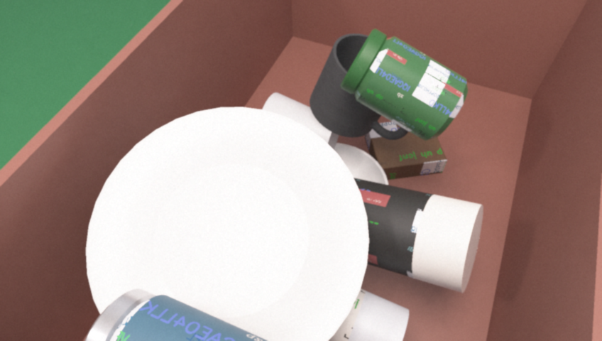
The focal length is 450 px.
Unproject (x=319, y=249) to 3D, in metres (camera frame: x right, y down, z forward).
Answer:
(0.014, 0.063, 0.355)

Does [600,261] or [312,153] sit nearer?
[600,261]

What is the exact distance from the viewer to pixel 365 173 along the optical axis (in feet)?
1.810

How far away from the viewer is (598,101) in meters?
0.361

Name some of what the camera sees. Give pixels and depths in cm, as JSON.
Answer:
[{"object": "plate", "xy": [234, 224], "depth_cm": 36.3}, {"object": "box", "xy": [405, 154], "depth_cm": 55.6}, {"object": "jar", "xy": [405, 86], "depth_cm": 37.5}]

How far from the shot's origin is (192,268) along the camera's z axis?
1.153 feet

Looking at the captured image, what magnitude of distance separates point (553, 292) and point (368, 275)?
0.678 feet

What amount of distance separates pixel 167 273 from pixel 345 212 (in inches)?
5.85

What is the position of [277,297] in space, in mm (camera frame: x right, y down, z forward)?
(-18, 98, 345)

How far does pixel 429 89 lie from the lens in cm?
37.5

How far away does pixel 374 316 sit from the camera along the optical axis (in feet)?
1.218

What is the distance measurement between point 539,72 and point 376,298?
0.419 metres

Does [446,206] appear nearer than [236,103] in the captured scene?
Yes

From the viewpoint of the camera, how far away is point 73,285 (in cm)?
41.7

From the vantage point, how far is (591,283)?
266 millimetres

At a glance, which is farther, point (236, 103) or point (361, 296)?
point (236, 103)

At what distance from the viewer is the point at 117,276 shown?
13.35 inches

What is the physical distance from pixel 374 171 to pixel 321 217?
19.7 cm
